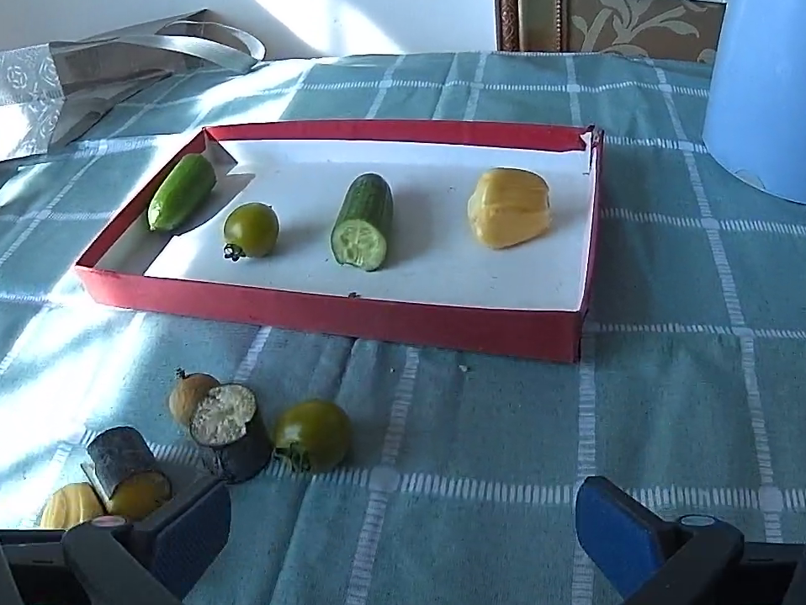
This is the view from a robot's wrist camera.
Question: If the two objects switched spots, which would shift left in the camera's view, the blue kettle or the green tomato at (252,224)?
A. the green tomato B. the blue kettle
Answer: B.

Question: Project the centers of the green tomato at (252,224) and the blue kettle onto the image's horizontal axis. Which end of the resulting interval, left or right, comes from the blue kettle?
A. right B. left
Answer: A.

